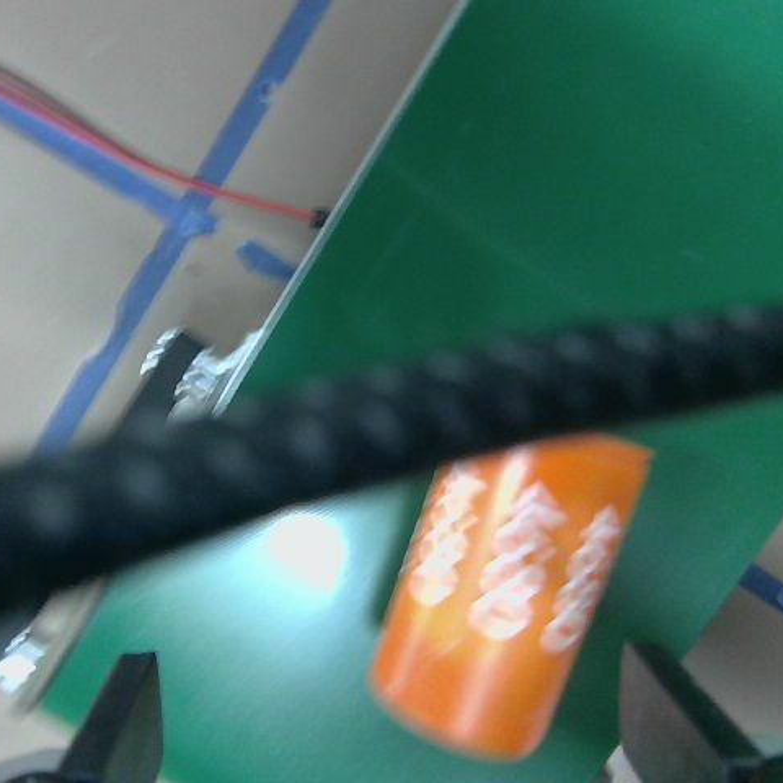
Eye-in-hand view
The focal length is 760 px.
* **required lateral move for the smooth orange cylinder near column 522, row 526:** right
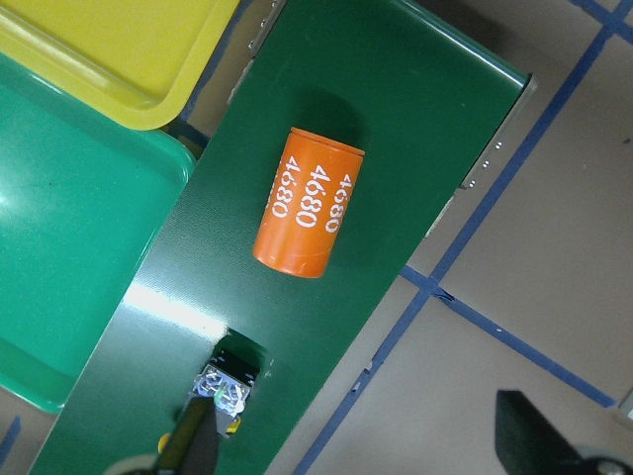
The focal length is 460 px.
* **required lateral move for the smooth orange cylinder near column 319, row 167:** left
